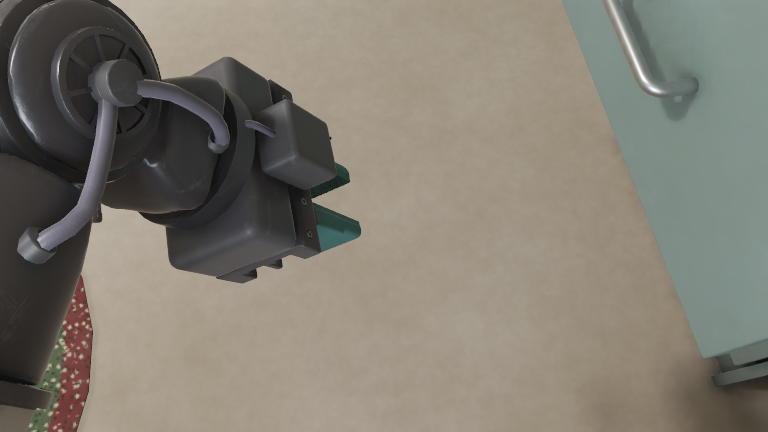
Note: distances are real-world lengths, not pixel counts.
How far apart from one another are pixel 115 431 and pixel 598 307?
79.5 cm

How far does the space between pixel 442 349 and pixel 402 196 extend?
0.905 feet

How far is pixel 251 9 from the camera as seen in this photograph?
1280 mm

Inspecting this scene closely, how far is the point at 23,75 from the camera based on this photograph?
0.198 meters

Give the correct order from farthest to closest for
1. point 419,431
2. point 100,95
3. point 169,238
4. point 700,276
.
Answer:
point 419,431, point 700,276, point 169,238, point 100,95

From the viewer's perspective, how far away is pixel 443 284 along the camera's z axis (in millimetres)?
1084

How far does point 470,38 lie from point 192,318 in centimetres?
73.8

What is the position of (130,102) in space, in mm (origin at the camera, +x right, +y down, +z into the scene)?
(-84, -38, 215)

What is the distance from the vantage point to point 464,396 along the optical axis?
1.019 metres

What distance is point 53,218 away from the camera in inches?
7.96

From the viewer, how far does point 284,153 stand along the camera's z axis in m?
0.293

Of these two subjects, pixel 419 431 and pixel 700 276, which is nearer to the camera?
pixel 700 276

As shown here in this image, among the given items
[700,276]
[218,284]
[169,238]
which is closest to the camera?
[169,238]

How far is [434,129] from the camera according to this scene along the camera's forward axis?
1.191 meters

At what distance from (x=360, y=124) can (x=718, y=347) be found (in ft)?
2.757

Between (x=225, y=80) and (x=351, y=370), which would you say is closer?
(x=225, y=80)

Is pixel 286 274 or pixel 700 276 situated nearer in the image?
pixel 700 276

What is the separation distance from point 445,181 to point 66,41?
0.972 metres

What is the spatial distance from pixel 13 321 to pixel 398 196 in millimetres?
962

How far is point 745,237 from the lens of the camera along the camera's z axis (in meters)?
0.389

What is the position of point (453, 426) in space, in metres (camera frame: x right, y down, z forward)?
(0.108, 0.327, 1.002)

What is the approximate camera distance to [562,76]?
4.067 feet

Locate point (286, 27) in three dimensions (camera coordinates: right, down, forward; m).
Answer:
(-0.192, -0.370, 1.267)
